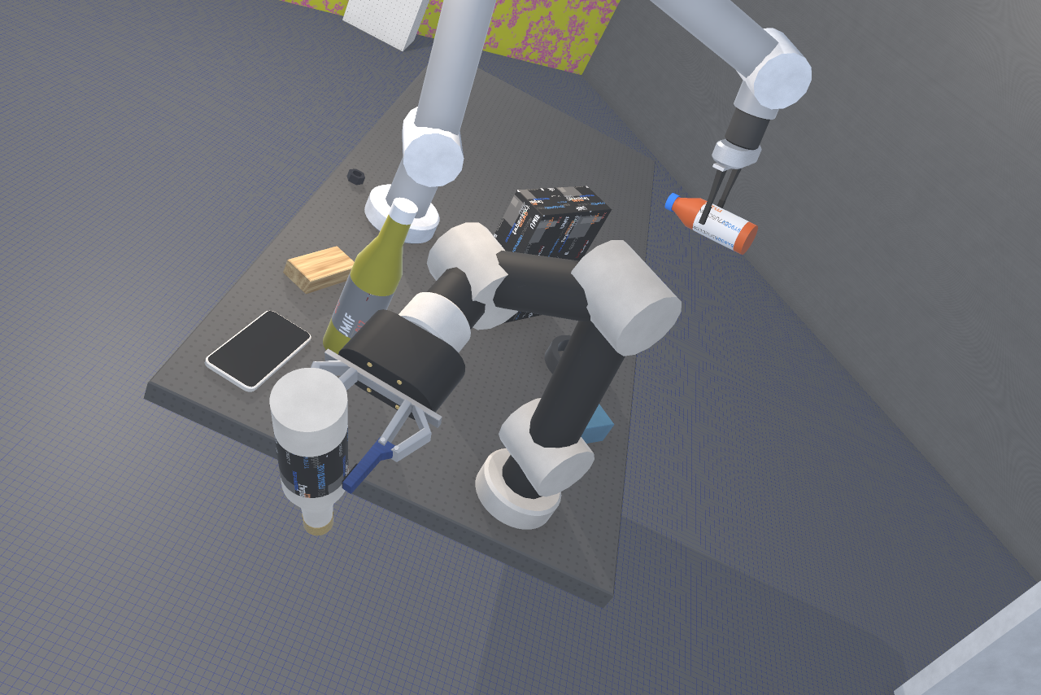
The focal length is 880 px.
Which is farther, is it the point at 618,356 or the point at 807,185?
the point at 807,185

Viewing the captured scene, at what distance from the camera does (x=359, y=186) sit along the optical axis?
1.470 meters

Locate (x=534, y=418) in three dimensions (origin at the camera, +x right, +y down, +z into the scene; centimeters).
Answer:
(1.6, 8.1, 99.2)

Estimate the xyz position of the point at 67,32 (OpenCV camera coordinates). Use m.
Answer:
(-1.483, -1.030, 2.869)

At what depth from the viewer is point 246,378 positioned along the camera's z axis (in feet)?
3.367

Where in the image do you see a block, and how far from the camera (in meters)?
(319, 269), 1.212 meters

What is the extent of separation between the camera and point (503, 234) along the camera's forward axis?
1259mm

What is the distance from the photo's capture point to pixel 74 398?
183.0 centimetres

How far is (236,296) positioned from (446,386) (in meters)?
0.432

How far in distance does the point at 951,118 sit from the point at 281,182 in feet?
7.855

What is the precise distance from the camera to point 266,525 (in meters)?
1.806

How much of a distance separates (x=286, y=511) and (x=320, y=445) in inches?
48.59

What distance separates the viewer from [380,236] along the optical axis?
1.045 metres

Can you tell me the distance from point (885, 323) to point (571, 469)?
2.776 meters

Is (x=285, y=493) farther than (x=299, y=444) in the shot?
Yes

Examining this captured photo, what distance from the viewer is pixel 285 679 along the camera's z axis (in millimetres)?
1581

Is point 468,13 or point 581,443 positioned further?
point 468,13

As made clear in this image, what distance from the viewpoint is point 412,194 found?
1.371 metres
